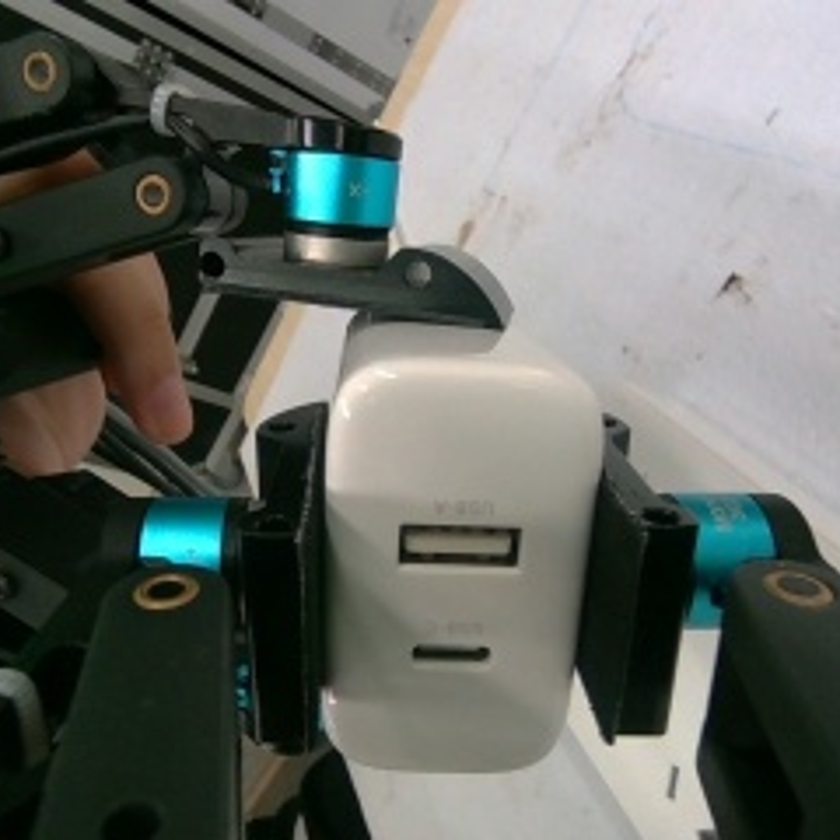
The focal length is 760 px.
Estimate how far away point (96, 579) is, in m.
0.08
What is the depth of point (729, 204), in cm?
25.2
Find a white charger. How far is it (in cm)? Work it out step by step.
Pixel: (467, 428)
Edge pixels: (331, 538), (586, 562)
Size in pixels = sqrt((586 - 331)^2 + (562 - 538)^2) = 256 px
Real size ≈ 2.9 cm
Distance from the camera = focal length * real size / size in pixels = 760 * 2.9 / 256 = 8.6 cm
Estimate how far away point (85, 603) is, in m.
0.08
